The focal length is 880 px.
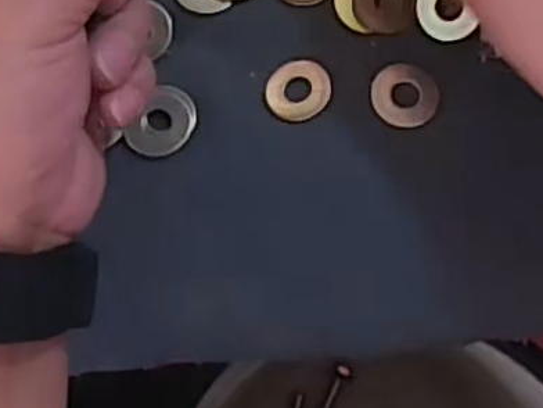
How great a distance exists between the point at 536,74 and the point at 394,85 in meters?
0.067

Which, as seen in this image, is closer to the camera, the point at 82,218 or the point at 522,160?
the point at 82,218

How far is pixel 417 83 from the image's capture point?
31.7 cm

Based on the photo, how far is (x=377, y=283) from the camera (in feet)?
1.003

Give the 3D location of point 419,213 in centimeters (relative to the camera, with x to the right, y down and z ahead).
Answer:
(5.2, 0.3, 30.9)

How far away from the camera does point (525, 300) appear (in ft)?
1.049

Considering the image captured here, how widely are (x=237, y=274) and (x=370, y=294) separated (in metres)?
0.046

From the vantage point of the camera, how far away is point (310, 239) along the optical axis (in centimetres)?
30.3

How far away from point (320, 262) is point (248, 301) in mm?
28

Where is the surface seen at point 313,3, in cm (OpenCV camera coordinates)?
(1.6, -7.6, 32.6)

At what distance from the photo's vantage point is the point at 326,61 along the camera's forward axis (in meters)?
0.322

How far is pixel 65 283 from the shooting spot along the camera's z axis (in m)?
0.242

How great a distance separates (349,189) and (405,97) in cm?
4.0

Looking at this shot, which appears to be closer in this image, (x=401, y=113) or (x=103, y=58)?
(x=103, y=58)

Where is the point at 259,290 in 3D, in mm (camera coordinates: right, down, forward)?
(-4, 29, 306)

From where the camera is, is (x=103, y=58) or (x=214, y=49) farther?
(x=214, y=49)

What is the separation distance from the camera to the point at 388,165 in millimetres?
311

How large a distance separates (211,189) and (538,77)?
4.48 inches

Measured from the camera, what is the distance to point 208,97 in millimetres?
319

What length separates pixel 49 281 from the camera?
0.237m

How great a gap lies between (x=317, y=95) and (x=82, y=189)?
0.104m
